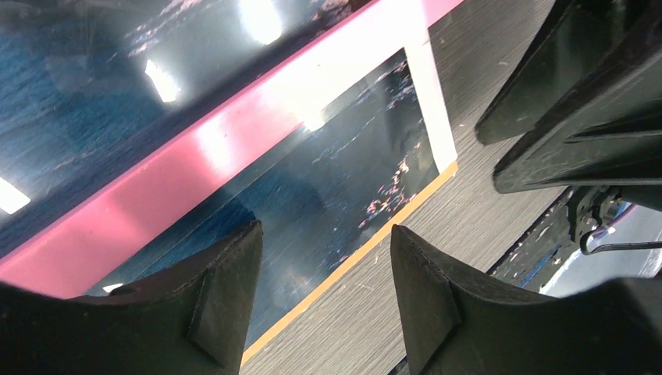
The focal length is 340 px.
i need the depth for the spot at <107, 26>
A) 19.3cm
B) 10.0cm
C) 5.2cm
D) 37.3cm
B
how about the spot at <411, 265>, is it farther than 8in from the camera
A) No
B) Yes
A
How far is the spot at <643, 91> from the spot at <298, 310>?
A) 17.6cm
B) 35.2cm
A
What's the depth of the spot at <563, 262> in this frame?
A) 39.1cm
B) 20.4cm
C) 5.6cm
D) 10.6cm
A
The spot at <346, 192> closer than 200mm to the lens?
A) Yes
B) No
A
